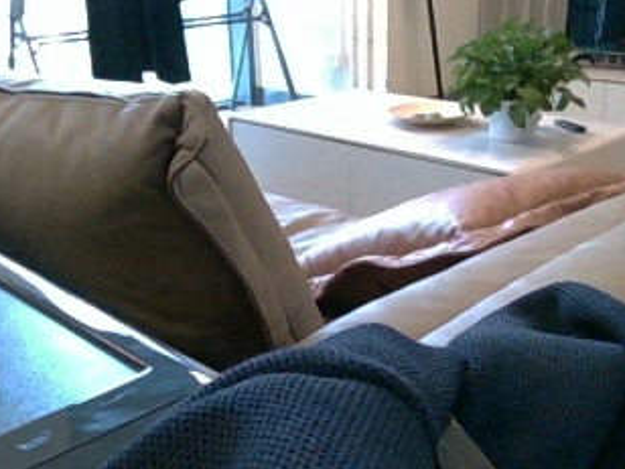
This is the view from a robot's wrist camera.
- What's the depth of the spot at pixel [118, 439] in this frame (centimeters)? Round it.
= 26
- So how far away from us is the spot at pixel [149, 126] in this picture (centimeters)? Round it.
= 62
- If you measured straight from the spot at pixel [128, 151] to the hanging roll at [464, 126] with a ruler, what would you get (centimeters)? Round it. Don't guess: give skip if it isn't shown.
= skip
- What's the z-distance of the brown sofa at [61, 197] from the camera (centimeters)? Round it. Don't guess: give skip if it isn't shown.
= 67
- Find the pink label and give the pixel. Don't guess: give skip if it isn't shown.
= skip
